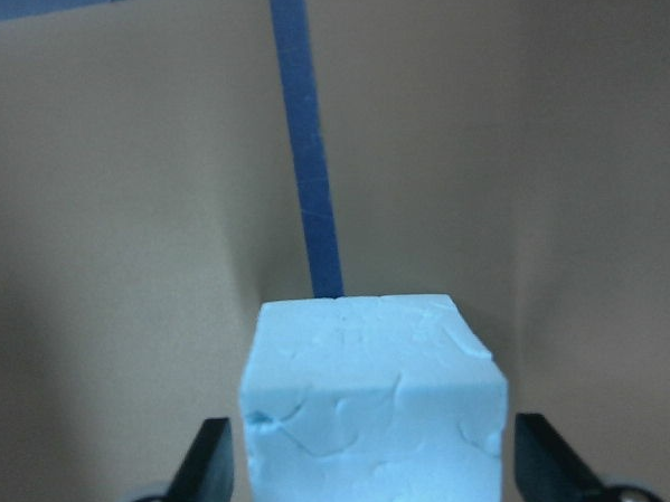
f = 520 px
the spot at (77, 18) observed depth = 149 mm
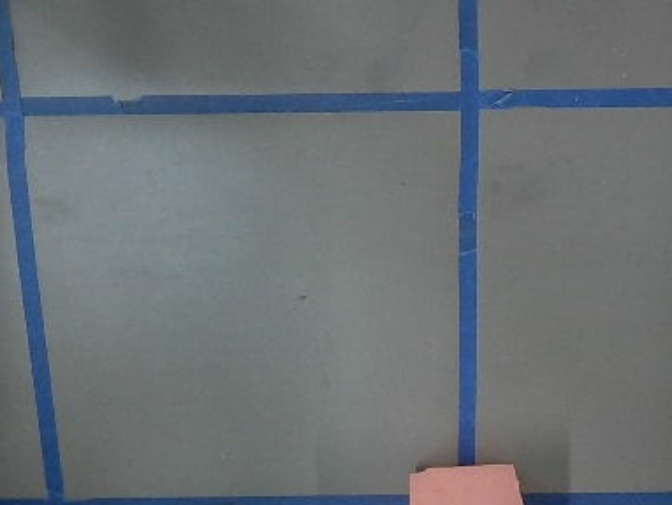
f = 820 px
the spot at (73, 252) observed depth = 474 mm
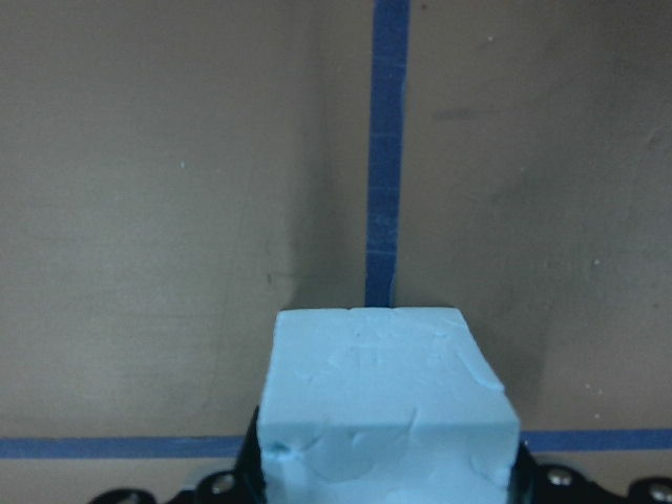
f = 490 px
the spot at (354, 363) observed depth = 132 mm
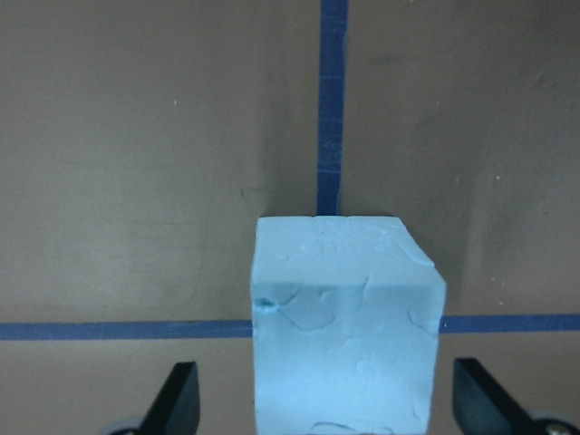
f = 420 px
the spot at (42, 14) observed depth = 152 mm
